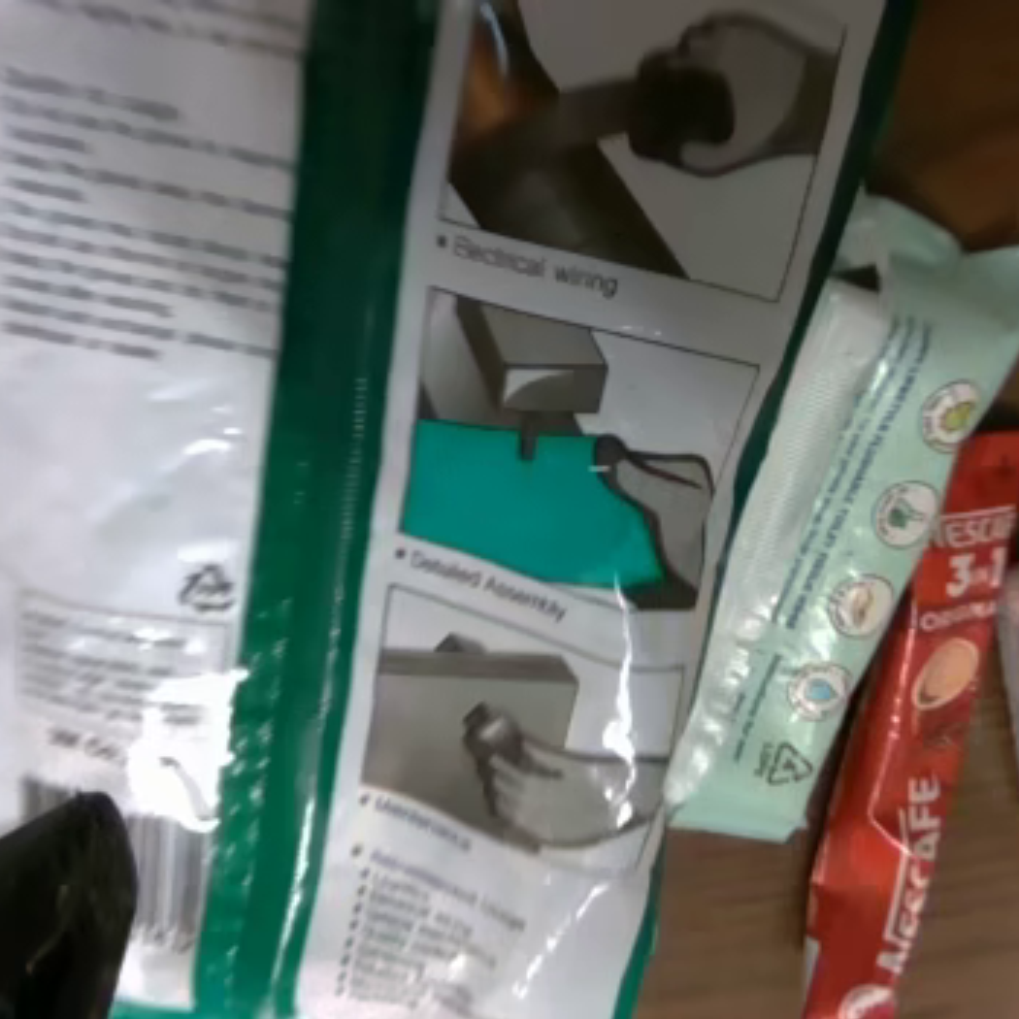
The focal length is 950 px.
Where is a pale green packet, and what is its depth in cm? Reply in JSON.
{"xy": [909, 350], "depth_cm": 15.7}
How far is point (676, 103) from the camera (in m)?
0.12
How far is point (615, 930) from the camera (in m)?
0.16
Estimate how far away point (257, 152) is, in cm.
13.4
